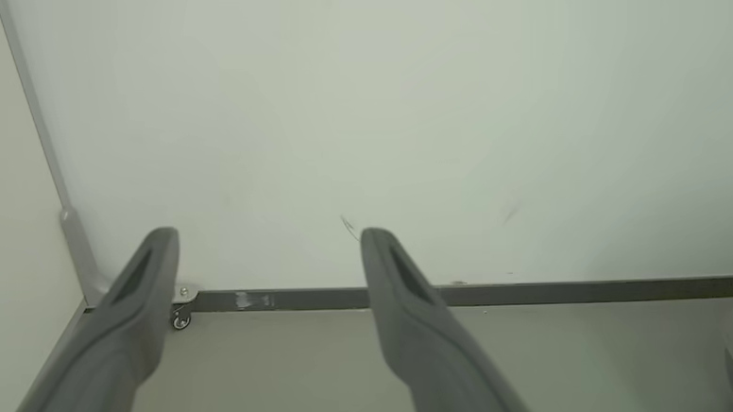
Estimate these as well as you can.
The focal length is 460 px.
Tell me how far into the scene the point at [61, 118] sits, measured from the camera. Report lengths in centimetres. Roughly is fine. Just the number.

67

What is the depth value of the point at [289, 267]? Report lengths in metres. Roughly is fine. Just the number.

0.83

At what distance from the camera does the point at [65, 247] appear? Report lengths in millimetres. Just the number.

711

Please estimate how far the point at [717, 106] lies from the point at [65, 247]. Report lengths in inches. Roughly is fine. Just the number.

42

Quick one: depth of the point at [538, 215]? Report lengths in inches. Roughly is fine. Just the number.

33

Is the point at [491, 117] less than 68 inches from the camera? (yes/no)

yes

